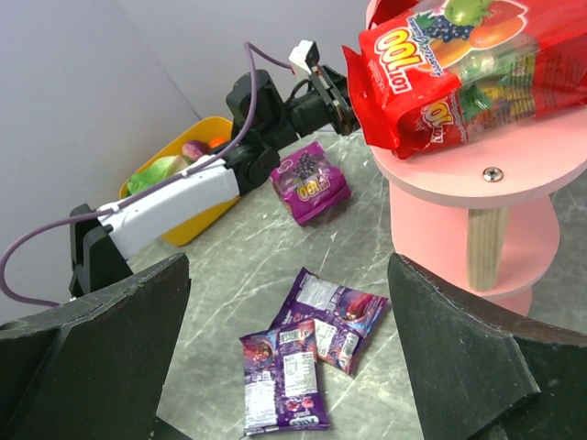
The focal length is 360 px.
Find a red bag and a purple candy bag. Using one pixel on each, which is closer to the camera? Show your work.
Red bag: pixel (453, 71), depth: about 26.0 cm
Purple candy bag: pixel (284, 401), depth: about 53.5 cm
Depths: 26.0 < 53.5
Closer: red bag
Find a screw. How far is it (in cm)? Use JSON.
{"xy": [492, 174], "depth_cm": 25.8}
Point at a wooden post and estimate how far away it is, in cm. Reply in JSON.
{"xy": [488, 224], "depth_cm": 28.3}
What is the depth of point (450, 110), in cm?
25.6
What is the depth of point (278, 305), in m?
0.67
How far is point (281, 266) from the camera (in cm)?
71.6
